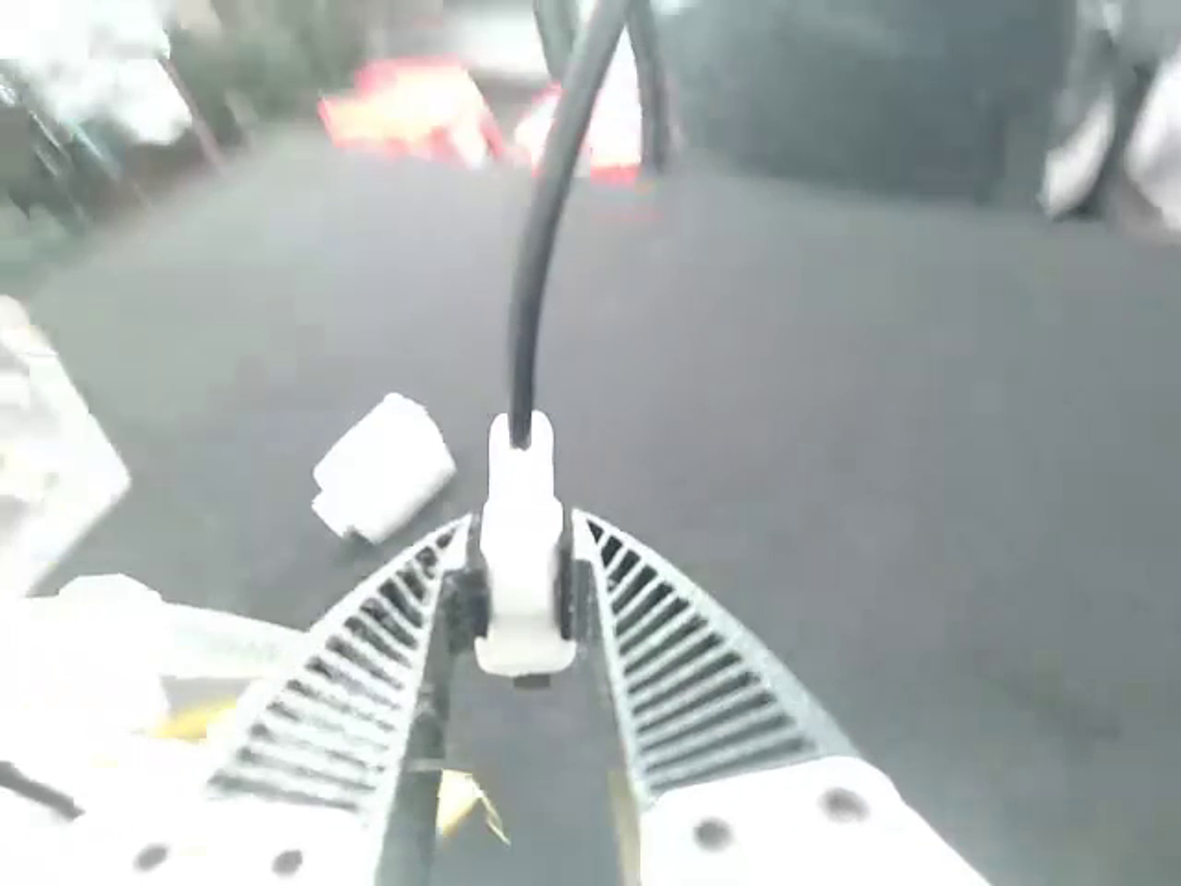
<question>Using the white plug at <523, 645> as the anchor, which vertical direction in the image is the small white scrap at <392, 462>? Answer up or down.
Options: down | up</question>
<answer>up</answer>
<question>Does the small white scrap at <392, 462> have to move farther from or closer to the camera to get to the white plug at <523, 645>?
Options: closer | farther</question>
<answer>closer</answer>
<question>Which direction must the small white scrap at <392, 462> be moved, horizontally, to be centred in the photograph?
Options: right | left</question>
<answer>right</answer>
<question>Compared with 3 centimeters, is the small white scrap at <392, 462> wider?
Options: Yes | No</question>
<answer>Yes</answer>
